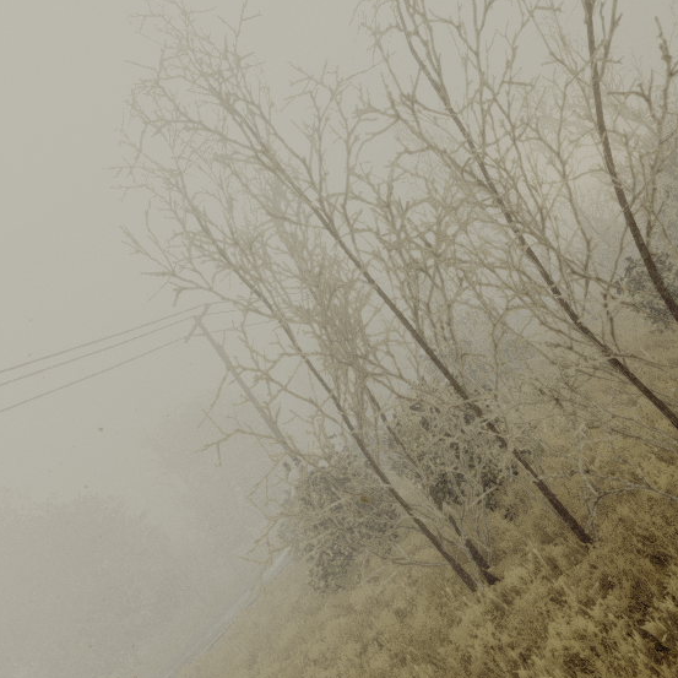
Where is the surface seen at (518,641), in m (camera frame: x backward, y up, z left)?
(-5.00, -3.72, -2.21)

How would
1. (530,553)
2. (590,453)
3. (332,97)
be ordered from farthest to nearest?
(590,453) > (332,97) > (530,553)

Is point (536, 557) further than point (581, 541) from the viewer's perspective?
Yes

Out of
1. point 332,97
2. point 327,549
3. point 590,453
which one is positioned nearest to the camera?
point 332,97

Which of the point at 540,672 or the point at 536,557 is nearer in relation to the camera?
the point at 540,672

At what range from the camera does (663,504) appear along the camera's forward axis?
16.9 ft

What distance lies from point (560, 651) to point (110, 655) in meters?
31.3

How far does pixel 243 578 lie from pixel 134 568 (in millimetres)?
8685

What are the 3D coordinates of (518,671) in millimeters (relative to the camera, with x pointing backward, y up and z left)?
(-4720, -3843, -2084)

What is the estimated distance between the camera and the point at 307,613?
447 inches

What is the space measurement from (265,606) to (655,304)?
16619 mm

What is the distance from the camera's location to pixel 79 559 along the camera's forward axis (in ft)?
90.3

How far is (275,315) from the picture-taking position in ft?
24.4

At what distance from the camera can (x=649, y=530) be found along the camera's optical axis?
4.84 meters

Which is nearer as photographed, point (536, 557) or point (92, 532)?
point (536, 557)

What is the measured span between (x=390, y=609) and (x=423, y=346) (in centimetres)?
603

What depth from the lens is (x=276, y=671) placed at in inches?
383

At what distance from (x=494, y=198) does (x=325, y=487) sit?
33.6 ft

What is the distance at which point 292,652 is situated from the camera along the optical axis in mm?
9780

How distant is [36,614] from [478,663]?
3158 centimetres
